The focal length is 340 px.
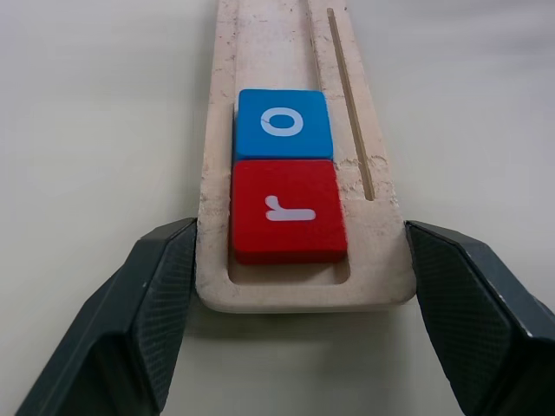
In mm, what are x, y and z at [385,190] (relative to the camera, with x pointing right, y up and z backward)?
(34, 6, -106)

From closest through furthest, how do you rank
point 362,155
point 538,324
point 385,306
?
1. point 538,324
2. point 385,306
3. point 362,155

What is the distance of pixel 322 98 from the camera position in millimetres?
118

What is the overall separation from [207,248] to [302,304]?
0.029m

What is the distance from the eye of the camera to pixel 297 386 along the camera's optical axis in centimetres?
9.1

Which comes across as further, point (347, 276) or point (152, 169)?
point (152, 169)

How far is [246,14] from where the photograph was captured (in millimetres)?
157

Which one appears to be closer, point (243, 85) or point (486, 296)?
point (486, 296)

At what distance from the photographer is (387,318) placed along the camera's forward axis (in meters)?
0.106

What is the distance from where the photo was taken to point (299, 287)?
88mm

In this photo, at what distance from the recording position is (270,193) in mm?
95

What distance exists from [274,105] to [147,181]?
0.174 feet

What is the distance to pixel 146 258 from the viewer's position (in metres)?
0.070

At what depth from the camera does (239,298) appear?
0.279ft

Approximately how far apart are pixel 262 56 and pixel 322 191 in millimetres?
78

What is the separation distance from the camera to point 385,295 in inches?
3.47

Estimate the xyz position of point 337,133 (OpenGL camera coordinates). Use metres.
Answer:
(0.021, 0.027, -0.119)

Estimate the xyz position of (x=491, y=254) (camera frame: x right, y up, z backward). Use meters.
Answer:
(0.044, -0.009, -0.070)

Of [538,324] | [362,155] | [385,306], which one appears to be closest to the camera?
[538,324]

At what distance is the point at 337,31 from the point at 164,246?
12.7 centimetres

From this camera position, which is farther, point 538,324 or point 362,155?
point 362,155

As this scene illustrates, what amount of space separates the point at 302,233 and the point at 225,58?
89mm

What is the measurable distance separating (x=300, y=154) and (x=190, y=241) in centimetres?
4.1
